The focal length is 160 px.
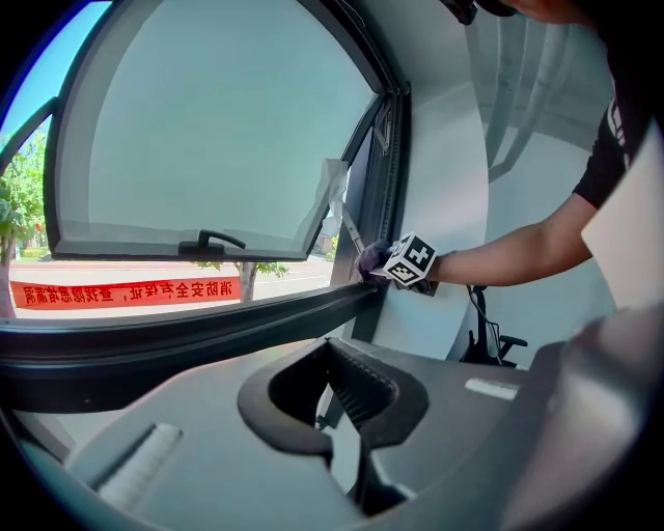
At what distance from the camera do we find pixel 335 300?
329mm

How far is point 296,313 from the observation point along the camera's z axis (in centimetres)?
24.4

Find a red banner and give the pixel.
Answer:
(125, 291)

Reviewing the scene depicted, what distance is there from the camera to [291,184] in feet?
1.479

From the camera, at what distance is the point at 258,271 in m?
2.876

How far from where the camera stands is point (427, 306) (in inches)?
16.39

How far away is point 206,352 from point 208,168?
1.220 feet

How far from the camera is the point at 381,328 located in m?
0.502

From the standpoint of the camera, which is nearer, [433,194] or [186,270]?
[433,194]

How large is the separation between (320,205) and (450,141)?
51.2 centimetres

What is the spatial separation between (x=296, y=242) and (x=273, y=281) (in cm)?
271.8

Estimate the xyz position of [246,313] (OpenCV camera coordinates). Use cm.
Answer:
(-11.3, 6.8, 18.9)

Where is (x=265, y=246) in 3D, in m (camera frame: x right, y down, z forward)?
(-0.219, -0.057, 0.495)

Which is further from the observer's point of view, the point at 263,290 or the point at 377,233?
the point at 263,290

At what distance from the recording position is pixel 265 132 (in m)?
0.310

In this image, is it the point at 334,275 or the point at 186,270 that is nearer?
the point at 334,275

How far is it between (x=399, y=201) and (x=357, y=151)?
0.251 m

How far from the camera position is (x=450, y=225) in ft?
1.253
